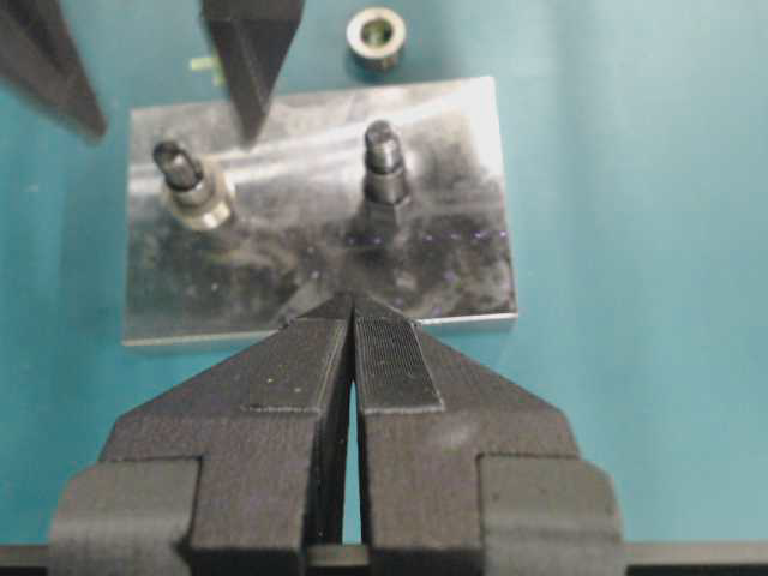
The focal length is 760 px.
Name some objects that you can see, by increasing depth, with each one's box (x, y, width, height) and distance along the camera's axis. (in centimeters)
- metal peg: [365, 120, 43, 86]; 26.4 cm
- metal ring: [163, 161, 71, 71]; 28.0 cm
- silver metal block: [124, 78, 393, 269]; 29.5 cm
- metal ring: [347, 7, 60, 65]; 33.7 cm

